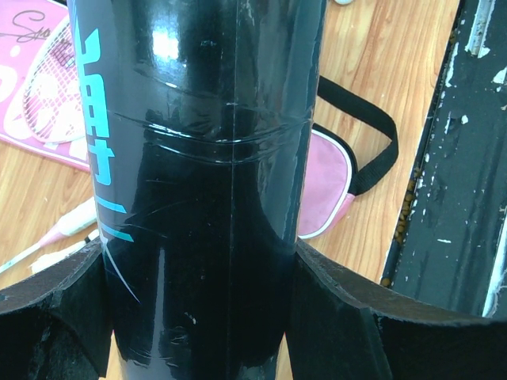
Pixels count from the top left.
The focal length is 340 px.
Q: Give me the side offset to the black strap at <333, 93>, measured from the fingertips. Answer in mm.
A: right by 124
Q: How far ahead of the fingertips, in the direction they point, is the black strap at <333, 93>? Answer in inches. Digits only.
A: 8.0
